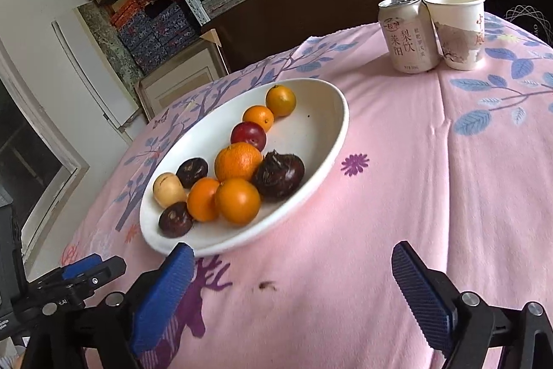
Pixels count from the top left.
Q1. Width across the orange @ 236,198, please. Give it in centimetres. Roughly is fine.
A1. 4 centimetres

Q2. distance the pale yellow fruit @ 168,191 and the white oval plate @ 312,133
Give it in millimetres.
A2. 165 millimetres

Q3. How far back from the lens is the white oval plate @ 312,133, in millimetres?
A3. 273 millimetres

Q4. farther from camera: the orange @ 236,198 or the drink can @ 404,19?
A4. the drink can

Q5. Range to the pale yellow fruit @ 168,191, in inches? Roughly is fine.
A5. 10 inches

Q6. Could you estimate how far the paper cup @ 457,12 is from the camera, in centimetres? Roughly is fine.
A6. 19 centimetres

